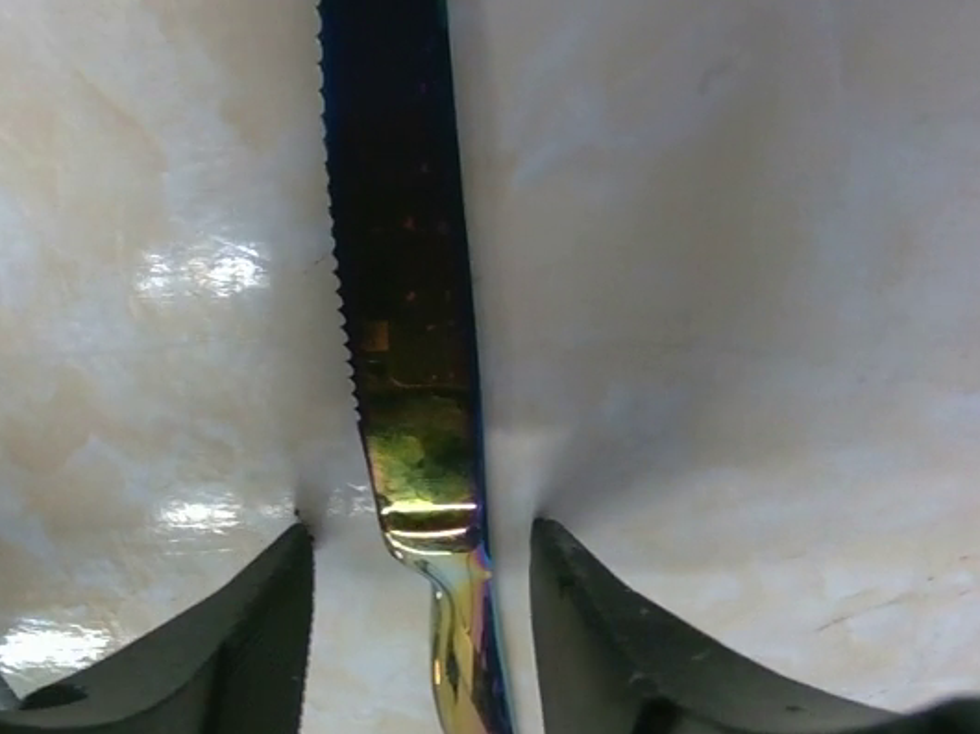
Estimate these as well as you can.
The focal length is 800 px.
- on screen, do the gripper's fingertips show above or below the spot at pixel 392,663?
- In the picture, the gripper's fingertips are above the spot at pixel 392,663.
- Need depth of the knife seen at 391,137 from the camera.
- Somewhere near 9.8 cm.
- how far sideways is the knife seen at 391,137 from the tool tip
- My estimate is 0.4 cm to the left.
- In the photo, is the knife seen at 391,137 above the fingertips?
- Yes.
